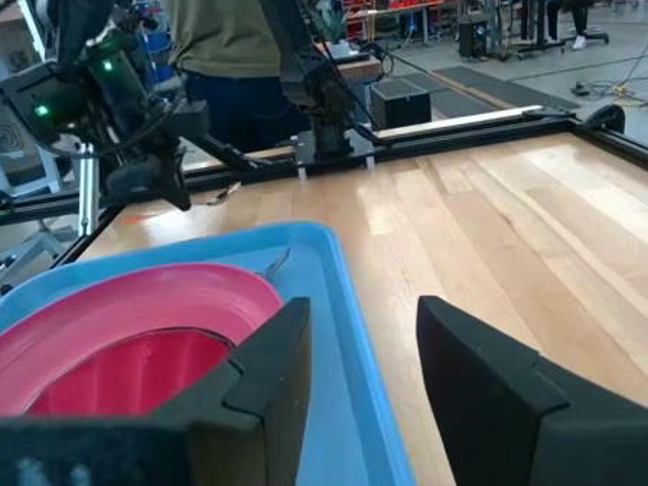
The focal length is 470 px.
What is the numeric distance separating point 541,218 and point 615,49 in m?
5.166

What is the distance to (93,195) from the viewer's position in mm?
700

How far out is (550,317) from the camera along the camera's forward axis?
35.1 cm

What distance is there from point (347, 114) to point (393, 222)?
9.60 inches

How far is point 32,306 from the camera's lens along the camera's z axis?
0.483 m

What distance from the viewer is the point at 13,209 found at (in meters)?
0.782

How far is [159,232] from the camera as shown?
0.636 metres

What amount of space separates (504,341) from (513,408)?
17 millimetres

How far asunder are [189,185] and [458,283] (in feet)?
1.663

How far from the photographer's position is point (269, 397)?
0.061 metres

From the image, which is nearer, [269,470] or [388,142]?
[269,470]

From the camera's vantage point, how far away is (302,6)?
0.631m

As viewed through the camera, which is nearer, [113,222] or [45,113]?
[45,113]

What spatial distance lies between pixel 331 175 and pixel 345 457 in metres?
0.514

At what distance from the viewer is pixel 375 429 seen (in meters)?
0.260

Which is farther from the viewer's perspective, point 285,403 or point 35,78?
point 35,78

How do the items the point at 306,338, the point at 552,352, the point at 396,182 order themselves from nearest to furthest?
the point at 306,338 < the point at 552,352 < the point at 396,182

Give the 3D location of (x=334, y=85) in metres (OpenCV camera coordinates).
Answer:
(0.015, -0.230, 0.682)

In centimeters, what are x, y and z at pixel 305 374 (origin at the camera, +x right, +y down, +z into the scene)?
(-0.4, 2.5, 8.8)

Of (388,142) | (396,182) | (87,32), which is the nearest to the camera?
(87,32)

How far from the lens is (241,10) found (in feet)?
3.223

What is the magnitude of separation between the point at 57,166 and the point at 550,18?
4.860m

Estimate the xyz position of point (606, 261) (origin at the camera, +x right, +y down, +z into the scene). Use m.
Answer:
(0.245, 0.016, 0.403)
